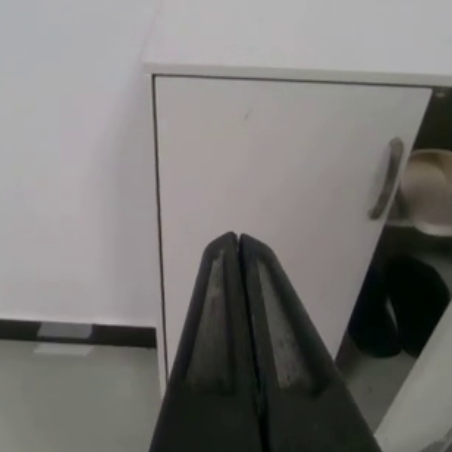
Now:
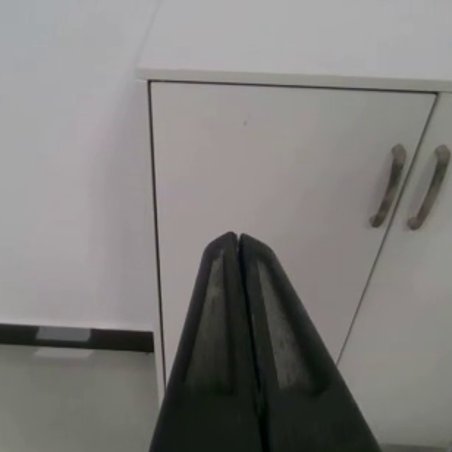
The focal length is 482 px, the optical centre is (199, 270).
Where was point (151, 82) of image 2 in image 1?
[156, 77]
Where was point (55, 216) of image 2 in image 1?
[58, 212]
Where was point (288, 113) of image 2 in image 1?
[289, 108]
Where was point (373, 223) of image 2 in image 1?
[371, 216]
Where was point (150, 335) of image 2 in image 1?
[152, 331]
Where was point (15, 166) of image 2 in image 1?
[19, 163]
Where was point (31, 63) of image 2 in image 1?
[36, 61]
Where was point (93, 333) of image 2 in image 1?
[94, 329]
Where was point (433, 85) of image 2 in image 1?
[431, 80]
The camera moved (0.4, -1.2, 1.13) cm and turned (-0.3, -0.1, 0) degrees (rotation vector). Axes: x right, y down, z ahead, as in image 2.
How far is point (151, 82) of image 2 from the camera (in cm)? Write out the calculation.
Match in image 1: (156, 77)
Lens distortion: small
Corrected for the turn = (156, 77) rotated by (0.3, 0.1, 0) degrees = (157, 74)
Shift in y = 74 - 82 = -8 px, too small to triangulate
Estimated depth ≈ 43.0 cm
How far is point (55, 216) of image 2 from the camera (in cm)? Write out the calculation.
Match in image 1: (58, 212)
Lens distortion: small
Corrected for the turn = (58, 212) rotated by (0.3, 0.1, 0) degrees = (59, 209)
Shift in y = 209 - 216 = -7 px, too small to triangulate
Estimated depth ≈ 81.0 cm
